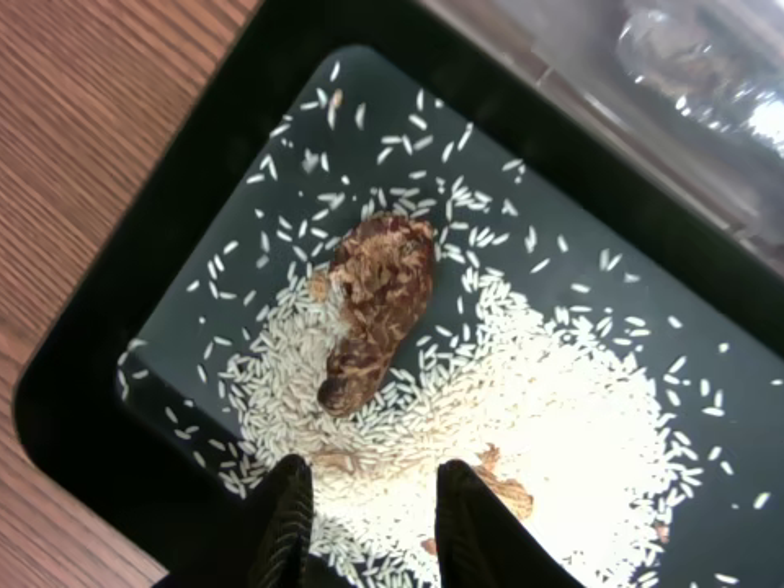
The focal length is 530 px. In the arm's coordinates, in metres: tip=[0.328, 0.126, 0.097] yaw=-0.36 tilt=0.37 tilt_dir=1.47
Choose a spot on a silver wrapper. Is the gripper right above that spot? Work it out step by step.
Silver wrapper: at (680, 56)
Where the gripper would land: (400, 363)
Gap right in the picture ≈ 0.080 m
Gap up in the picture ≈ 0.097 m
Picture right, in the arm's axes = (cos(yaw), sin(yaw)) = (cos(-0.36), sin(-0.36)) = (0.936, -0.352)
Picture up, in the arm's axes = (-sin(yaw), cos(yaw)) = (0.352, 0.936)
Move = gap right × picture right + gap up × picture up = 0.080 × (0.936, -0.352) + 0.097 × (0.352, 0.936) = (0.109, 0.063) m
New position = tip + move = (0.328, 0.126) + (0.109, 0.063) = (0.437, 0.189) m
Length of the move = √(0.109² + 0.063²) = 0.126 m
Lined up (within 0.02 m)? 0.126 ≥ 0.02, so no
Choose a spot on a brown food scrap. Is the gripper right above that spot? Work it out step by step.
Brown food scrap: at (383, 255)
Where the gripper would land: (400, 363)
Gap right in the picture ≈ -0.004 m
Gap up in the picture ≈ 0.040 m
Picture right, in the arm's axes = (cos(yaw), sin(yaw)) = (cos(-0.36), sin(-0.36)) = (0.936, -0.352)
Picture up, in the arm's axes = (-sin(yaw), cos(yaw)) = (0.352, 0.936)
Move = gap right × picture right + gap up × picture up = -0.004 × (0.936, -0.352) + 0.040 × (0.352, 0.936) = (0.010, 0.039) m
New position = tip + move = (0.328, 0.126) + (0.010, 0.039) = (0.338, 0.165) m
Length of the move = √(0.010² + 0.039²) = 0.040 m
Lined up (within 0.02 m)? 0.040 ≥ 0.02, so no
